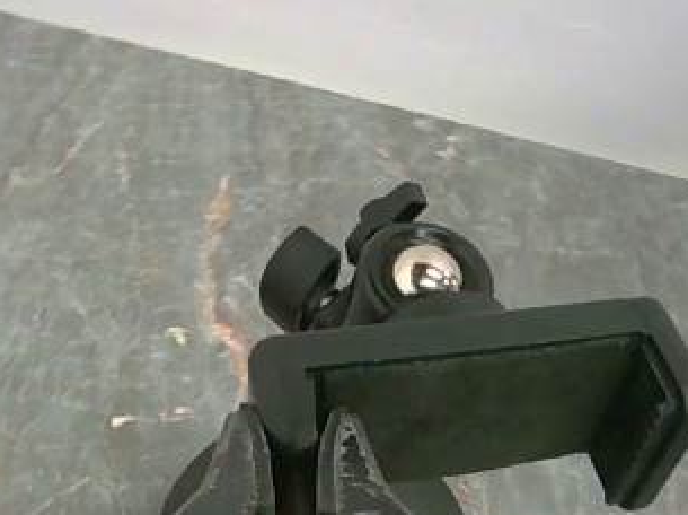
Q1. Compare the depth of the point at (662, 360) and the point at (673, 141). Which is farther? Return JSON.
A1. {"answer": "point at (673, 141)"}

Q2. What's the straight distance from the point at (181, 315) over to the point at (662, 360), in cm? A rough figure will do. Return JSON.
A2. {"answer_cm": 27}

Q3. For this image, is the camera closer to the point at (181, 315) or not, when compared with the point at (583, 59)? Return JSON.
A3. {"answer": true}

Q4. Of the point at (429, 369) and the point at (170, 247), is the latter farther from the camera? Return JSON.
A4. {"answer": true}

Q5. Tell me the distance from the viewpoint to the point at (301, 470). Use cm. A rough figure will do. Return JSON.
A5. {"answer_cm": 12}

